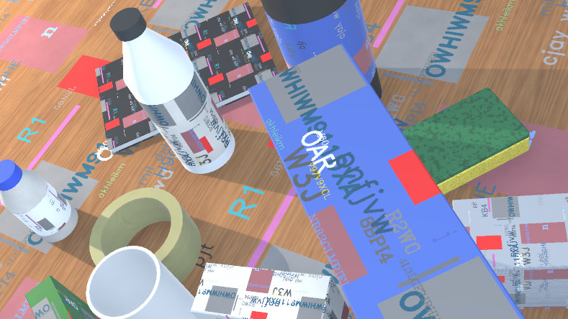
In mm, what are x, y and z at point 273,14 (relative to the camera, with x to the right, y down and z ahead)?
(-9, -131, 604)

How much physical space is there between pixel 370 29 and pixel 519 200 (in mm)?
336

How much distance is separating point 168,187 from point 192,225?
84 millimetres

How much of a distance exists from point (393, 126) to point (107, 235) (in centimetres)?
43.2

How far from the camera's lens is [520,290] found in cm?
52.3

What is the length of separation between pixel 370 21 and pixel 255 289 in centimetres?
46.0

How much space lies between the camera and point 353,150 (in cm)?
32.0

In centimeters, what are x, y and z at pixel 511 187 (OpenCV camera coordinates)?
(21.1, 2.6, 61.9)

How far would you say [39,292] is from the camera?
60.7 centimetres

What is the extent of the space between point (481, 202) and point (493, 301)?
283 millimetres

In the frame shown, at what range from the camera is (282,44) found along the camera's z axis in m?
0.639

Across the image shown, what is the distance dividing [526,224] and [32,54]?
73.4 cm

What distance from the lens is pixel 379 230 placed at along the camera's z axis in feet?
0.954

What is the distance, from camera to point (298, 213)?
0.669 m

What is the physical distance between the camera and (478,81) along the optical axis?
0.701m

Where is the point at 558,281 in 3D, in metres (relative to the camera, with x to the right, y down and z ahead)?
(0.207, 0.092, 0.503)

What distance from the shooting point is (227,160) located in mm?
734

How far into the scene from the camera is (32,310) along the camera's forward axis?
0.598 m
